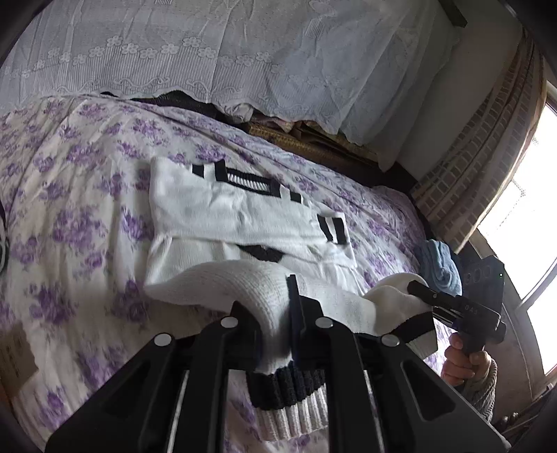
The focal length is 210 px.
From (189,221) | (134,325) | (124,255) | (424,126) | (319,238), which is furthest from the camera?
(424,126)

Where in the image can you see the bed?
(70, 216)

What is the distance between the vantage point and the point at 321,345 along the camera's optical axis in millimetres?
72

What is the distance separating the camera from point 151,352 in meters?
0.057

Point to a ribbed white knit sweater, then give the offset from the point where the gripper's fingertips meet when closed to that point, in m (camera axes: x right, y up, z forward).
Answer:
[244,216], offset (-0.049, 0.052, 0.196)

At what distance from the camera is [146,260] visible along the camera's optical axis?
8.21 inches

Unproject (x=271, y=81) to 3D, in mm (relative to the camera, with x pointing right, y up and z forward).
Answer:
(-16, 454, 546)

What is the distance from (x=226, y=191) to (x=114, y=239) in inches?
7.91

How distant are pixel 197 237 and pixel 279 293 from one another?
0.194 metres

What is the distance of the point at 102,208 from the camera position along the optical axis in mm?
202

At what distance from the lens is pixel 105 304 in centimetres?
14.4

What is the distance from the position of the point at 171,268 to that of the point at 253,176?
28.2 cm

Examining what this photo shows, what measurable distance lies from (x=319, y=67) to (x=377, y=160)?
0.539 m

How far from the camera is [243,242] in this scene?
0.292m

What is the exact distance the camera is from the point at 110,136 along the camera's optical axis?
0.933ft

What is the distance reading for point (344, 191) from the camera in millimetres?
571

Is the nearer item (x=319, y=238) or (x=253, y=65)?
(x=319, y=238)

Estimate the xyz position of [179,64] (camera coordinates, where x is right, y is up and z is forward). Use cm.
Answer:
(-28.1, 47.4, 43.6)
